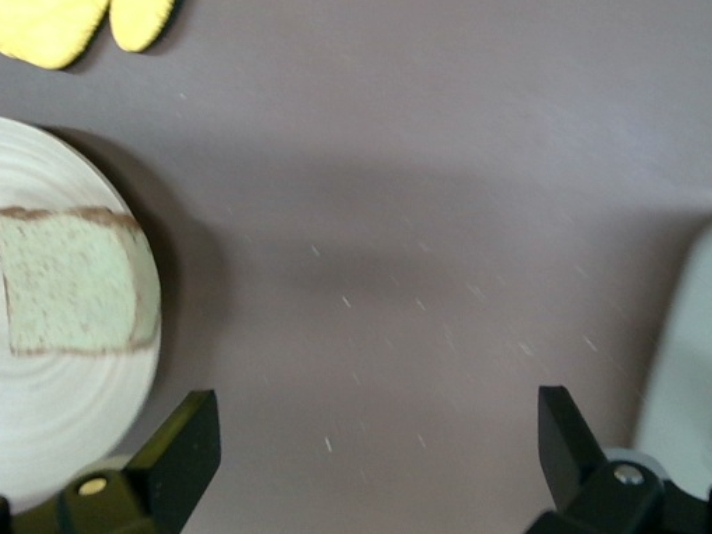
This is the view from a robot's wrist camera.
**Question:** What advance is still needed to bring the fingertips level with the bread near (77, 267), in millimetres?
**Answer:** I'd say 227 mm.

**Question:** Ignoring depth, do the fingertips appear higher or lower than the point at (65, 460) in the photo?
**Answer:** The fingertips are higher in the photo.

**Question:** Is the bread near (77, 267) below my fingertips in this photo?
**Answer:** No.

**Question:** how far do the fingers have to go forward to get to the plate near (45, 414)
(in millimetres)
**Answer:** 256 mm from the fingertips.

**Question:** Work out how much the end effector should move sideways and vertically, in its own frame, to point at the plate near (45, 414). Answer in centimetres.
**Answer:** The gripper should go 28.5 cm left and 14.3 cm down.

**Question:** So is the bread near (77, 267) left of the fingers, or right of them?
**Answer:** Left.

